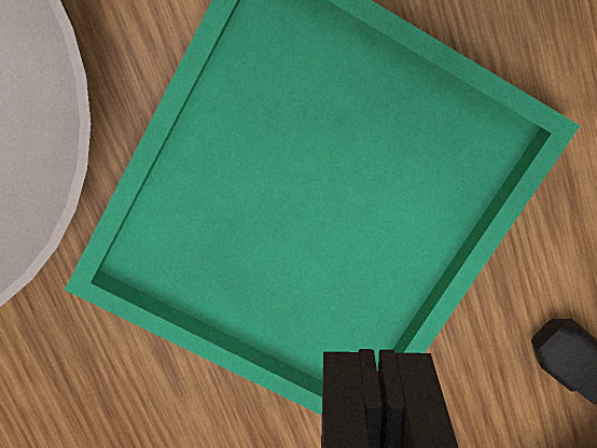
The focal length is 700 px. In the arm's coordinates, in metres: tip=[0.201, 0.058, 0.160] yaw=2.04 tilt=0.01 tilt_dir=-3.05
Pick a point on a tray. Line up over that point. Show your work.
Tray: pixel (313, 181)
Spot straight below the gripper: (344, 193)
Gap right in the picture ≈ -0.010 m
Gap up in the picture ≈ 0.004 m
Picture right, in the arm's axes = (cos(yaw), sin(yaw)) = (cos(2.04), sin(2.04)) = (-0.452, 0.892)
Picture up, in the arm's axes = (-sin(yaw), cos(yaw)) = (-0.892, -0.452)
Move = gap right × picture right + gap up × picture up = -0.010 × (-0.452, 0.892) + 0.004 × (-0.892, -0.452) = (0.001, -0.011) m
Target = tip + move = (0.201, 0.058) + (0.001, -0.011) = (0.202, 0.047) m
Length of the move = √(0.001² + (-0.011)²) = 0.011 m
Lined up already (within 0.02 m)? 0.011 < 0.02, so yes
